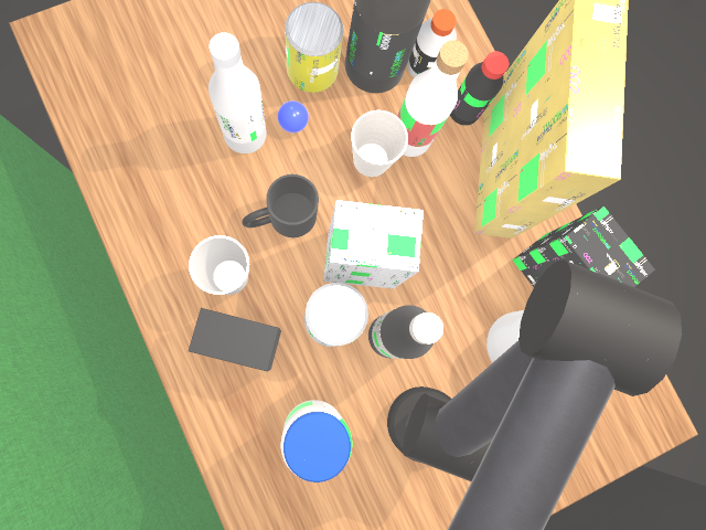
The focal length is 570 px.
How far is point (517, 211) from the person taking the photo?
682 millimetres

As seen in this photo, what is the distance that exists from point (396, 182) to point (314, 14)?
24.5 centimetres

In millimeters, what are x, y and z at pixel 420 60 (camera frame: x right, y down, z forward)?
(93, -282, 790)

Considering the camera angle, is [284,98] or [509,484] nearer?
[509,484]

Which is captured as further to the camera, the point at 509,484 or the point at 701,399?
the point at 701,399

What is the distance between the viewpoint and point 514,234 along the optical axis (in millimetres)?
791

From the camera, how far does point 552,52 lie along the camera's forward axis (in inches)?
23.96

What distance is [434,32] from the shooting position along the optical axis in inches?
29.09

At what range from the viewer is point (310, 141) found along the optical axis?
31.88 inches

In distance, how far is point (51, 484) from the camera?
615mm

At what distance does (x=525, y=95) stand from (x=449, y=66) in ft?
0.418

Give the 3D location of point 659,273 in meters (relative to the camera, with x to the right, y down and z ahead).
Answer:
(0.786, 0.021, 1.487)

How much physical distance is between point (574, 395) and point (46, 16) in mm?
841

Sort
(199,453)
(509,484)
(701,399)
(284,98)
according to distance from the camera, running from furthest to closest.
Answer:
(701,399) > (284,98) > (199,453) > (509,484)

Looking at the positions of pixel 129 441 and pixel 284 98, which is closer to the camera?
pixel 284 98

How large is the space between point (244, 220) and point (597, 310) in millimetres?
470

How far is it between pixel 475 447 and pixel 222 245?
0.374 metres

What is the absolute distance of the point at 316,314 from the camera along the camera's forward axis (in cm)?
66.3

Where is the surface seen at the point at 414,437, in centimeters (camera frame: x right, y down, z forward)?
(6.5, 18.4, 61.0)

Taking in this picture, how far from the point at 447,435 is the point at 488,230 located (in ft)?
1.036

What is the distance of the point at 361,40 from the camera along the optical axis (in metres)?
0.716

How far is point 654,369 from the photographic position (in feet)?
1.215

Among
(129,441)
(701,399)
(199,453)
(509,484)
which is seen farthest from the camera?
(701,399)
